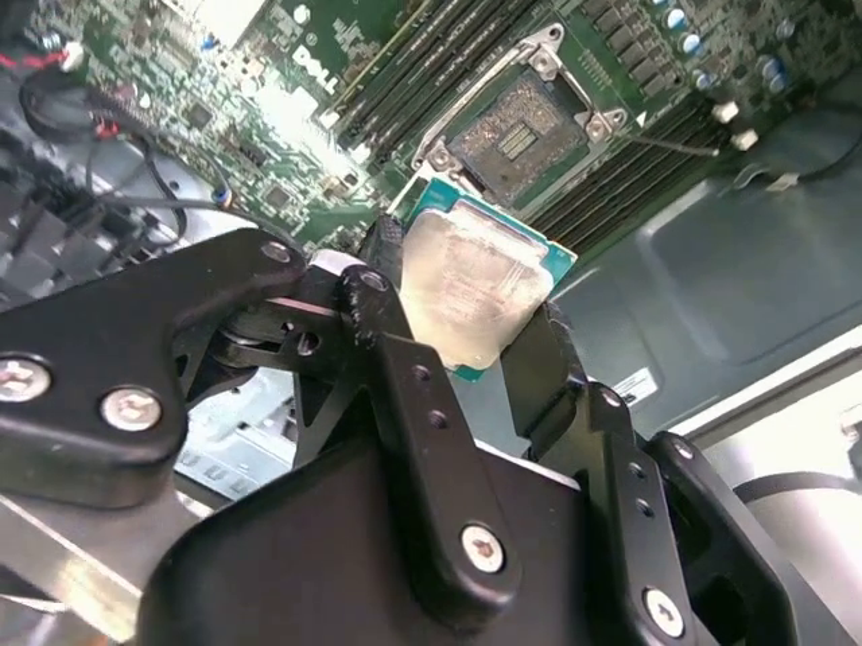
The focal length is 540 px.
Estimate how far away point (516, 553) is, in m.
0.065
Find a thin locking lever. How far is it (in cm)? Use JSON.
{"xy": [660, 141], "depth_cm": 28.9}
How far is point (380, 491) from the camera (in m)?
0.071
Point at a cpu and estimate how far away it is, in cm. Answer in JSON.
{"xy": [472, 288], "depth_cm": 14.5}
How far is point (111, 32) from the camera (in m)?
0.264
